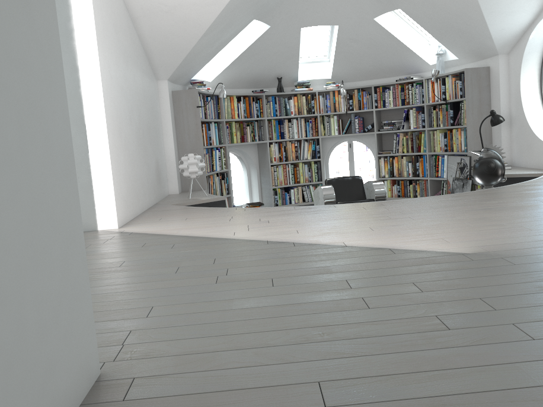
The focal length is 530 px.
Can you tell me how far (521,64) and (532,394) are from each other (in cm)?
628

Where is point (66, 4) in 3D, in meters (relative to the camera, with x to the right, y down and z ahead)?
(-1.60, -1.55, 4.09)

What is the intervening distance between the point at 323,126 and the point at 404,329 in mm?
7488

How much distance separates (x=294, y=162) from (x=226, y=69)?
195 centimetres

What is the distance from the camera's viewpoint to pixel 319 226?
3.68 metres

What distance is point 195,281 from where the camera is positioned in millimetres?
2485

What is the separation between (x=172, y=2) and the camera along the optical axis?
17.4 ft

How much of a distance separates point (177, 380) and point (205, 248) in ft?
5.84

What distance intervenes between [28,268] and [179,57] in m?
5.50

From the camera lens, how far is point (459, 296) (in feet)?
6.42

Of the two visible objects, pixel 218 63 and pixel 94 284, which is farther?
pixel 218 63

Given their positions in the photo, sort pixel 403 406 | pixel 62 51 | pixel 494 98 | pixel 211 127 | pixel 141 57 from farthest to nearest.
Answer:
pixel 211 127 > pixel 494 98 > pixel 141 57 > pixel 62 51 > pixel 403 406

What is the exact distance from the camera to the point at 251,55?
26.1 ft

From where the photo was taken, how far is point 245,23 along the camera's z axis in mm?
6868

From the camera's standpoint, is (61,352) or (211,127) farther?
(211,127)

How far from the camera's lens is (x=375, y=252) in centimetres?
275

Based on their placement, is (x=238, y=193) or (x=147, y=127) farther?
(x=238, y=193)

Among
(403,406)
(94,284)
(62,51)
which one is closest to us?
(403,406)

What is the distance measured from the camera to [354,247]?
2.92 metres

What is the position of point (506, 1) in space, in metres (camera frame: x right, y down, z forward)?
(2.60, -2.23, 5.75)

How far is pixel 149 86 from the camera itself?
613cm

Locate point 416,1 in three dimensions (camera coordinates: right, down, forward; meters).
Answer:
(1.82, -2.54, 6.55)

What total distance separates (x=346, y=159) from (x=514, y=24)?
27364 mm
